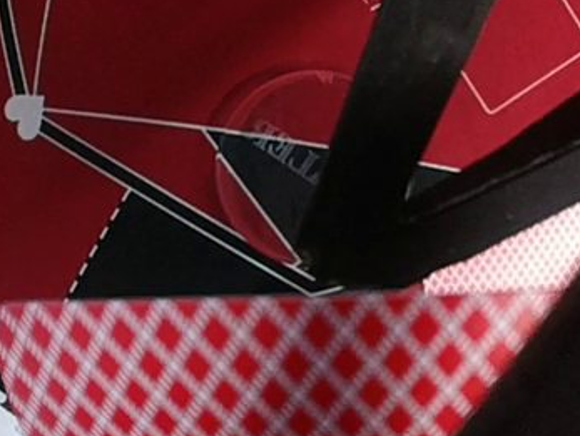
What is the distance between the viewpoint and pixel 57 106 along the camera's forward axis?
0.18 m

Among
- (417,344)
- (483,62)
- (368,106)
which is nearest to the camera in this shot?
(417,344)

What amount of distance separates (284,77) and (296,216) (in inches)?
1.70

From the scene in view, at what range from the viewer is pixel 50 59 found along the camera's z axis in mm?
174

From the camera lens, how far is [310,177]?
17.0cm

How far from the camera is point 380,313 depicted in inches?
1.63

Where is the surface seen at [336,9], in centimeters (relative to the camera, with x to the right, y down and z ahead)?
(1.3, -6.5, 16.8)

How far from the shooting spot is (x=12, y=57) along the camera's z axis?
6.84 inches

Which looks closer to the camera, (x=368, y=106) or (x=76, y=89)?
(x=368, y=106)

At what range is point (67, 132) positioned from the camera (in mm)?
178

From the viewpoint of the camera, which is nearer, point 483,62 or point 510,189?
point 510,189

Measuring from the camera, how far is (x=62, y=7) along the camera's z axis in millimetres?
171

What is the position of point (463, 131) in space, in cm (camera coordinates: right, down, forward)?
(5.5, -2.8, 17.3)

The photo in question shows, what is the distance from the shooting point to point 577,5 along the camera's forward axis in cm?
16.3

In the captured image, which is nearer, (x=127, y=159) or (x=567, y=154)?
(x=567, y=154)

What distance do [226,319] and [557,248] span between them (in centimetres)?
16.3

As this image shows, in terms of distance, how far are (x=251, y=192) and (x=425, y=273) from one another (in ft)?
0.32

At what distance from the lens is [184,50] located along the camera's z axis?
0.565 ft

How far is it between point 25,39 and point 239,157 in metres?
0.09

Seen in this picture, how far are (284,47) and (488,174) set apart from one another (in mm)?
107

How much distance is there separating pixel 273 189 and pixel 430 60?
0.357 ft

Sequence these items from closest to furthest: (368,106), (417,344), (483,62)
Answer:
(417,344) < (368,106) < (483,62)

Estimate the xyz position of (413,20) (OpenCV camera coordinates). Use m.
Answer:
(0.015, -0.024, 0.065)
